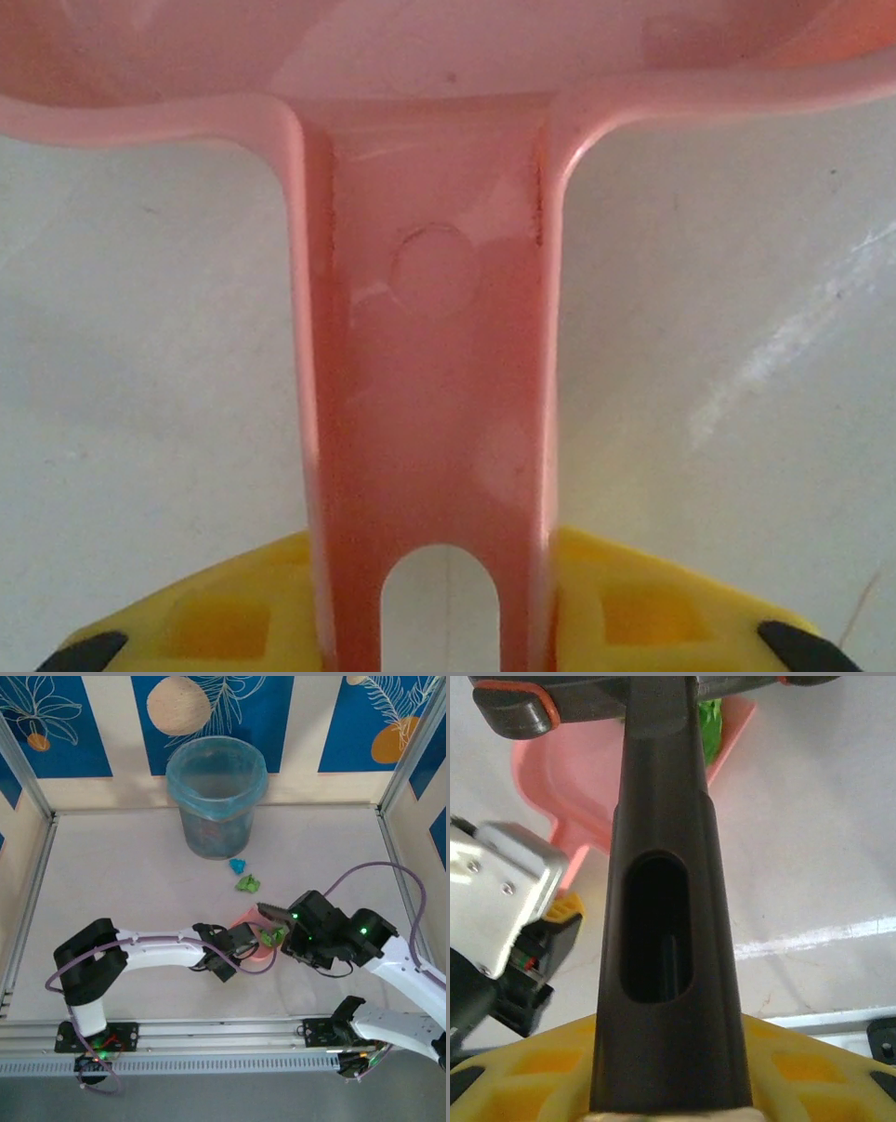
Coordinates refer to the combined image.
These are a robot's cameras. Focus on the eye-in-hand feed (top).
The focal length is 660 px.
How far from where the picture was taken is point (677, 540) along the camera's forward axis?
10.4 cm

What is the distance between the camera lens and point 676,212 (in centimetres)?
9.3

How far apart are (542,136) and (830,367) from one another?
5.9cm

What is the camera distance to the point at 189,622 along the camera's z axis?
72mm

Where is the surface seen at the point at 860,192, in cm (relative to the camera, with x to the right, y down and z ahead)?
(5.7, -2.0, 9.0)

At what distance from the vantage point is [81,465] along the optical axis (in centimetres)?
11.2

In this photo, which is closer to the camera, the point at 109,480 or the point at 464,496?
the point at 464,496

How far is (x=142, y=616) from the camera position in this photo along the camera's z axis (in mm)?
72

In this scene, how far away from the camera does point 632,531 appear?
0.104 meters

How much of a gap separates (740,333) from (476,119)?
0.170ft

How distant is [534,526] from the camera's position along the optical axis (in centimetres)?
7.4

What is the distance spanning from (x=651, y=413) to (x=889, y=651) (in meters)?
0.053

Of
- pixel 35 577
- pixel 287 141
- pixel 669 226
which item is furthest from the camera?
pixel 35 577

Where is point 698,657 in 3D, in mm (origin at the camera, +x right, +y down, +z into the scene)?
(24, 31, 65)

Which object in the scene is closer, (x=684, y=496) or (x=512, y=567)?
(x=512, y=567)

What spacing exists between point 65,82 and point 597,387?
9.0cm

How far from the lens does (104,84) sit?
0.319 ft
